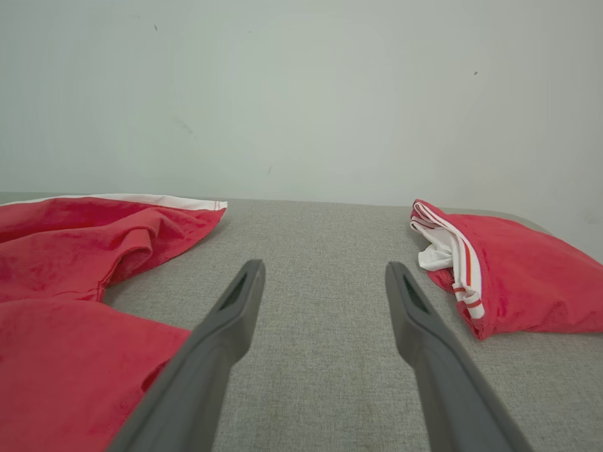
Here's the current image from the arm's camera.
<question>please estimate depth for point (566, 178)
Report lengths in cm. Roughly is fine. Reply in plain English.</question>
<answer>60 cm or so.</answer>
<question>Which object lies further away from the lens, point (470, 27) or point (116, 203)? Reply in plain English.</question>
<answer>Point (470, 27), it's more distant.</answer>
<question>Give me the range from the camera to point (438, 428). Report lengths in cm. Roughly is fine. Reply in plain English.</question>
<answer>About 6 cm from the camera.</answer>
